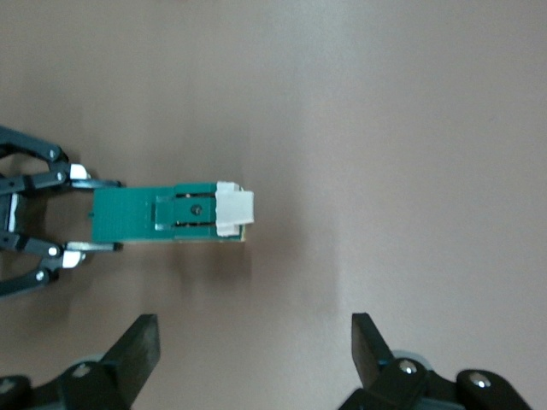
In camera coordinates, point (16, 279) has a depth of 249 mm.
The camera sees the load switch located at (172, 214) at a depth of 257 mm.
Relative to the camera, point (488, 108) sits at a depth of 293 mm.
Checking point (431, 130) against point (180, 188), the farther from the camera turns out to be point (431, 130).
From the camera's viewpoint, the farther of point (208, 225) and point (272, 98) is point (272, 98).
The distance between the camera and point (519, 378) comes out to 264 mm.
In the real scene, the load switch located at (172, 214) and point (180, 188) are separated by 25 mm, point to point.
